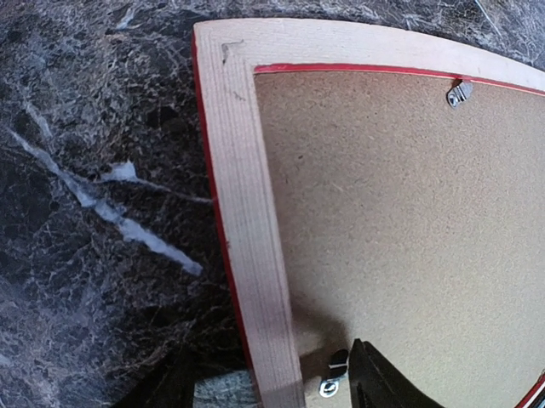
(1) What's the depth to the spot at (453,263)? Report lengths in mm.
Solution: Depth: 117 mm.
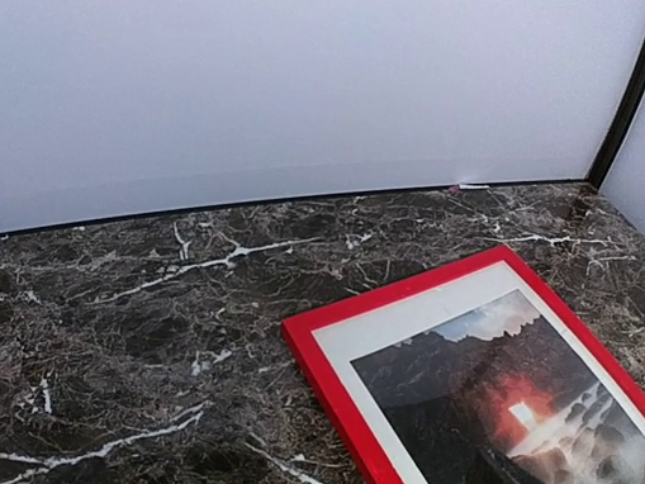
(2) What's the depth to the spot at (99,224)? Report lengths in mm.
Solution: Depth: 512 mm.
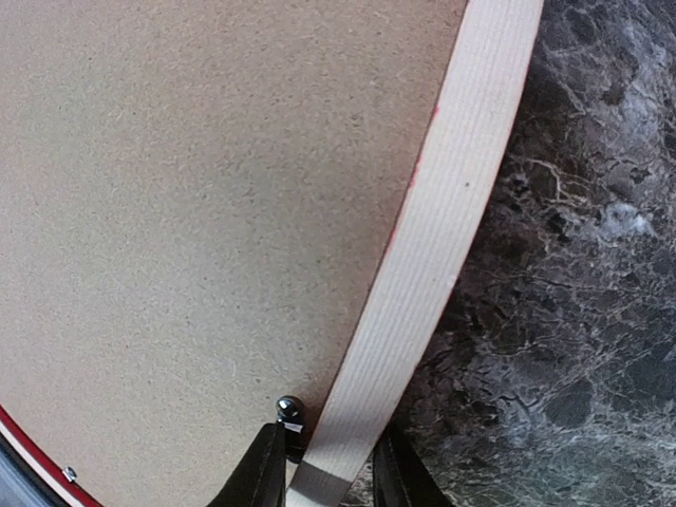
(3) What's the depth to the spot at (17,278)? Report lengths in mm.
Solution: Depth: 132 mm.
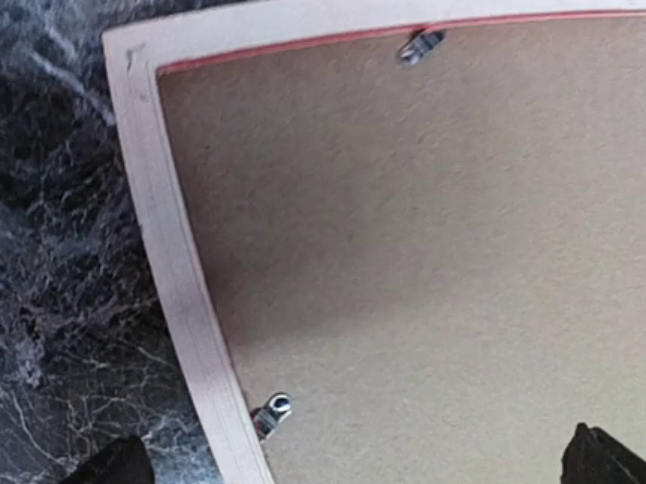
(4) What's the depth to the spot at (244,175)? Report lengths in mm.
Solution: Depth: 173 mm.
